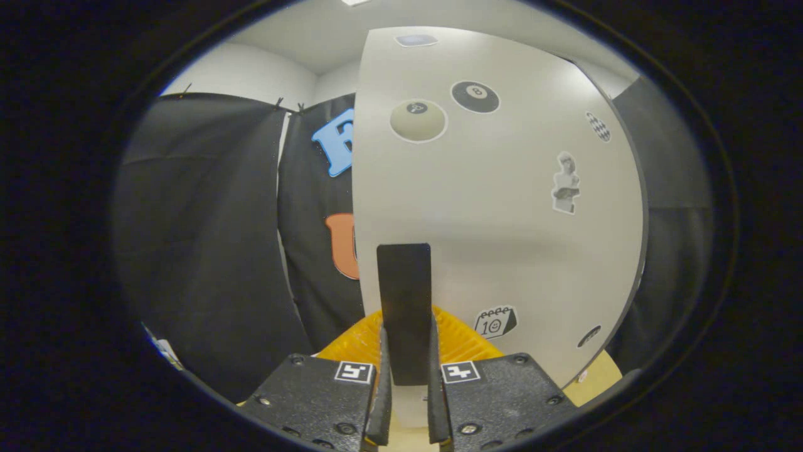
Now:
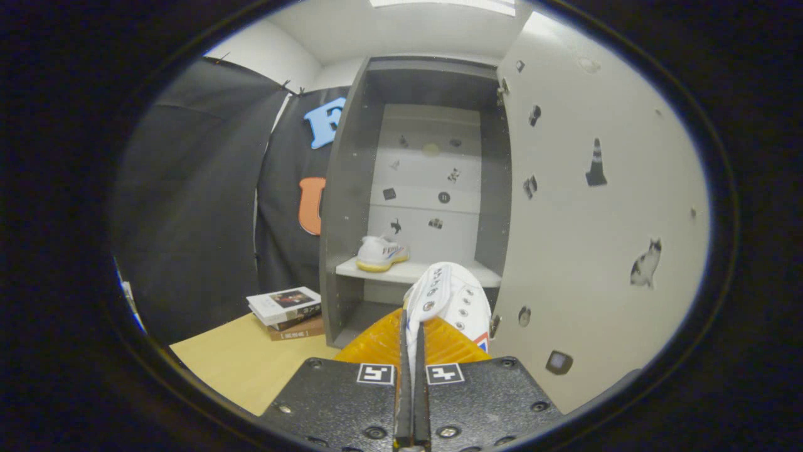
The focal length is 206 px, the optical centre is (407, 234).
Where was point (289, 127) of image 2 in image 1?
[298, 154]
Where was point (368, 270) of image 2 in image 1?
hidden
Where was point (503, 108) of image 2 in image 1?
hidden
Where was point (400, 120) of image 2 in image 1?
hidden
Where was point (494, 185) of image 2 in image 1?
hidden
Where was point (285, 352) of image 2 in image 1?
hidden
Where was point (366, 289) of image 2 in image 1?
hidden
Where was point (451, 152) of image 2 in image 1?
hidden
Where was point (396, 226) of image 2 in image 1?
hidden
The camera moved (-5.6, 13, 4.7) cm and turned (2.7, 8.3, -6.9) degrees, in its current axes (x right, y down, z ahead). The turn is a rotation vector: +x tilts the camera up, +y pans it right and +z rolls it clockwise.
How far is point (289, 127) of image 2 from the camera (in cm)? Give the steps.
Same point in image 1: (298, 154)
Lens distortion: too large to triangulate
Depth ≈ 90.1 cm
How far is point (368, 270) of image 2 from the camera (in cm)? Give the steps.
Same point in image 1: hidden, so can't triangulate
Depth ≈ 38.2 cm
